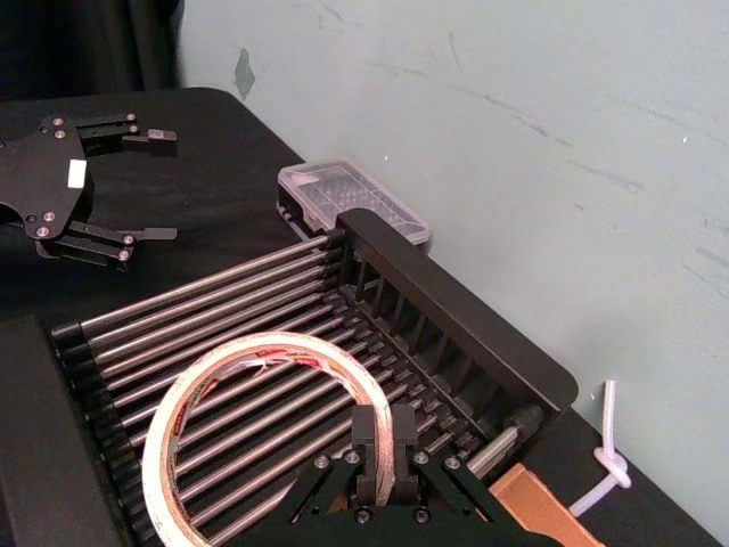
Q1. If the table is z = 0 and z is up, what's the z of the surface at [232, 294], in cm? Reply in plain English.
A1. Its height is 5.5 centimeters.

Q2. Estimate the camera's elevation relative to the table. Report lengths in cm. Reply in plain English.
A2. The camera is at 28.8 centimeters.

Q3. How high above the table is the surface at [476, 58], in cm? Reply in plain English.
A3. It's 20.1 centimeters up.

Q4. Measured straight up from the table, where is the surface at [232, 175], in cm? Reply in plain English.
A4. It's 0.0 centimeters up.

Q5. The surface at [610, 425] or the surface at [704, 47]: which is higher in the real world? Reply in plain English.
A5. The surface at [704, 47] is higher.

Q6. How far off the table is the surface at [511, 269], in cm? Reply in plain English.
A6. Its height is 6.3 centimeters.

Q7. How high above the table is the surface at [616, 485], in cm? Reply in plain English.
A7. It's 0.0 centimeters up.

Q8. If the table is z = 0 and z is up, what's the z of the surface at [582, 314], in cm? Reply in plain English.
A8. It's 7.0 centimeters up.

